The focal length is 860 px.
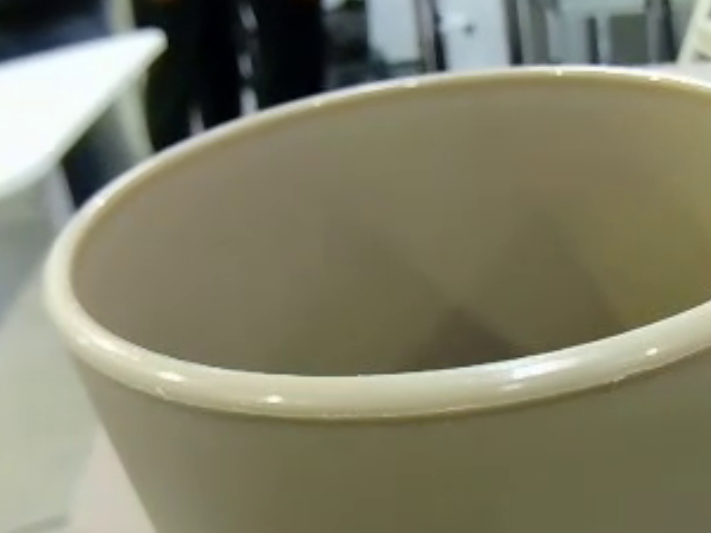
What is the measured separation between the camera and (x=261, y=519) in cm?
6.4

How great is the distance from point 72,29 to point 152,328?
1.67 m

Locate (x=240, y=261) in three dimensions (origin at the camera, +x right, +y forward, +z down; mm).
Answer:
(-15, 113, -1)

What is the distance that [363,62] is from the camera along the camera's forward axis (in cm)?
268.4

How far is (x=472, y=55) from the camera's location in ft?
9.32

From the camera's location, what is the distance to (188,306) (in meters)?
0.11

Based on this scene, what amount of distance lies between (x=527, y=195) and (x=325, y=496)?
2.72 inches

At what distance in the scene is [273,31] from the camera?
196.2 centimetres

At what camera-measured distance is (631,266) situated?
0.11 m

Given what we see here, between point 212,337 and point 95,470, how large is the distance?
0.777 feet

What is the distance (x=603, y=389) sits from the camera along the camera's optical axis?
0.06 m

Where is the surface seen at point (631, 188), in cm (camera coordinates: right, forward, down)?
(3.6, 11.1, -1.1)

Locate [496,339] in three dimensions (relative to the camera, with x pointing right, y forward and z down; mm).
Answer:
(21, 126, 11)

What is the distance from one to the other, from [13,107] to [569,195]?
3.185ft

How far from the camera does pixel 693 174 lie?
102 millimetres

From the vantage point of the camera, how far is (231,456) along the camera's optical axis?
0.200 ft

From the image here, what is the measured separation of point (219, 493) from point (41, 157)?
0.77 metres
